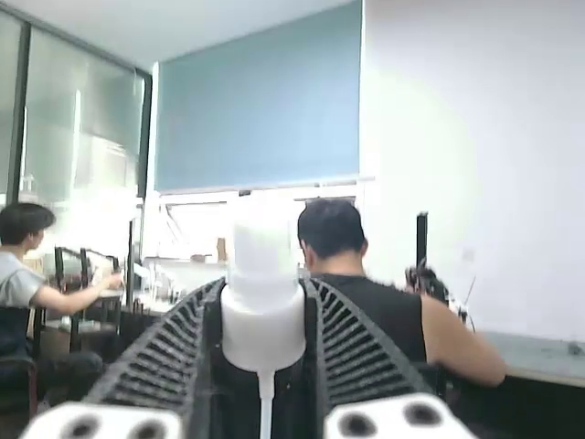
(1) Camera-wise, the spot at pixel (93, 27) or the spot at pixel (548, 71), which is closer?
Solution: the spot at pixel (548, 71)
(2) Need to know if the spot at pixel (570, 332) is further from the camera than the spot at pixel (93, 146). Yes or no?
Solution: no
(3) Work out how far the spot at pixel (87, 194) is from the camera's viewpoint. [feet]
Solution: roughly 10.4 ft
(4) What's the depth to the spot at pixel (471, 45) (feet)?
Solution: roughly 6.6 ft
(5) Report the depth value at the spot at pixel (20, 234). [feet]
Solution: roughly 6.0 ft
